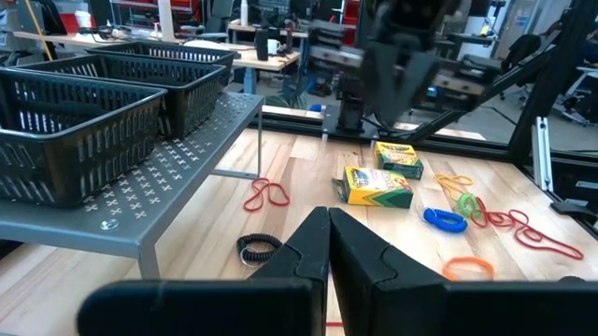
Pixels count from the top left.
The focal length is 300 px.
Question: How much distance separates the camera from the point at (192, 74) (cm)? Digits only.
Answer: 34.8

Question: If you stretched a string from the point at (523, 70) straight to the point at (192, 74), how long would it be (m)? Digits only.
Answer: 0.605

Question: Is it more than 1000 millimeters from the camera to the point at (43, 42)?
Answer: yep

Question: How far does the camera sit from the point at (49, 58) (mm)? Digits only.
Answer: 2263

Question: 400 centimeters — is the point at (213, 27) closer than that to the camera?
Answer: yep

